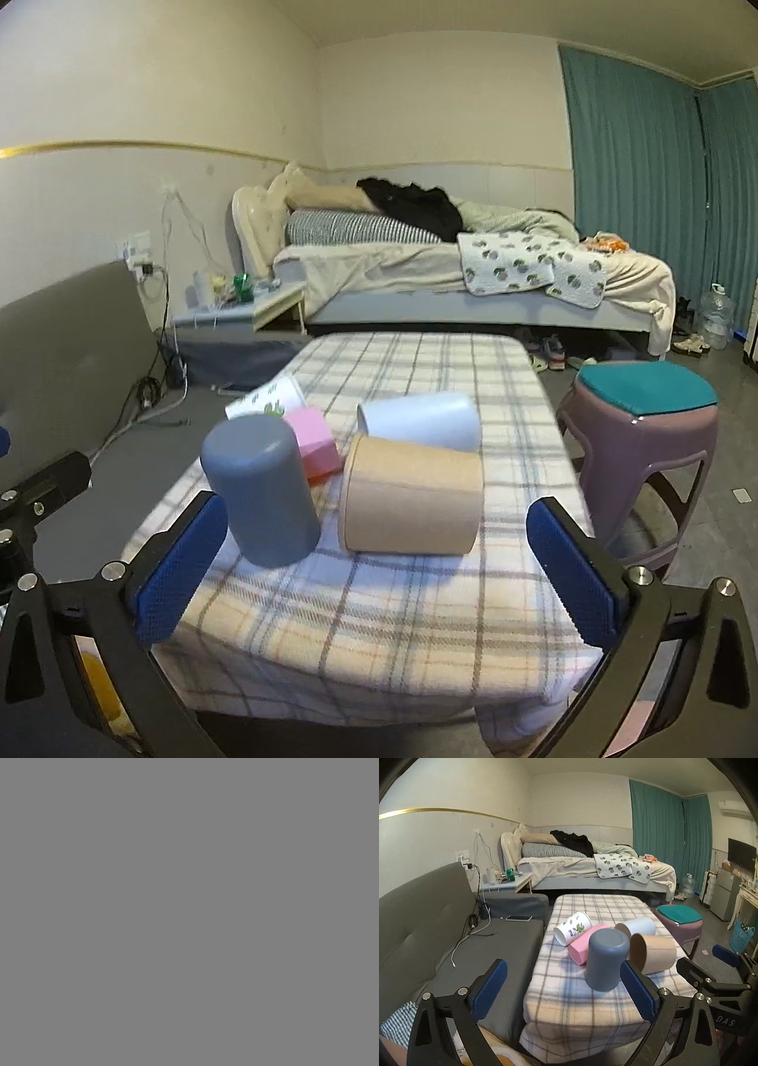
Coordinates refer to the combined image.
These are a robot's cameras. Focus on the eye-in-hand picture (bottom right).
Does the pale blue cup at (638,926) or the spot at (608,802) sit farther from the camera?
spot at (608,802)
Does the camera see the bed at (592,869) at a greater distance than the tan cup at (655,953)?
yes
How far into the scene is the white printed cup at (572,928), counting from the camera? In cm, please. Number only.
34.5
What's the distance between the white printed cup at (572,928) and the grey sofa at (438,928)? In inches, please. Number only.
27.6
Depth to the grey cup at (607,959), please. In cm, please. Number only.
20.4
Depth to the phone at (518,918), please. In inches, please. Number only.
35.9
